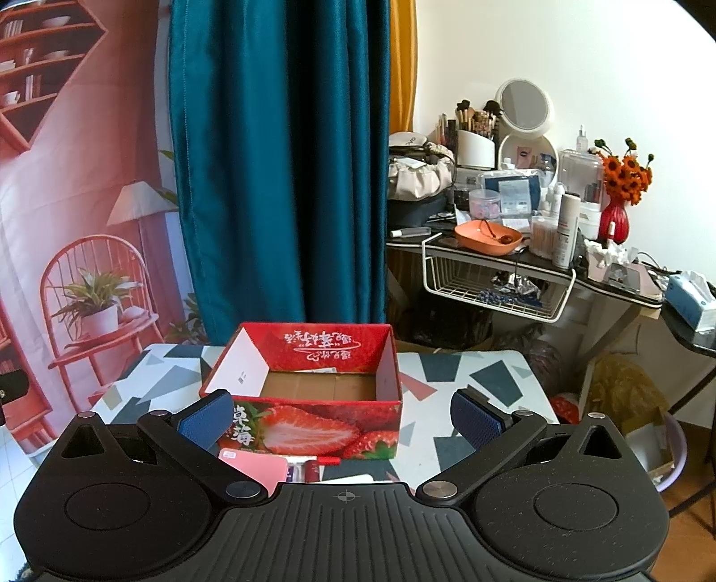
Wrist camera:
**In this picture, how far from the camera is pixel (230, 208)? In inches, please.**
24.0 inches

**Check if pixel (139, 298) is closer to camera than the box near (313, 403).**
no

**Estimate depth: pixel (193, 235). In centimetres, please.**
62.9 centimetres

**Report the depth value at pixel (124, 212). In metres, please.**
0.890 metres

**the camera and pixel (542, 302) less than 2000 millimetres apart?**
yes

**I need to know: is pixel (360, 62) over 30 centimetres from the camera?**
yes

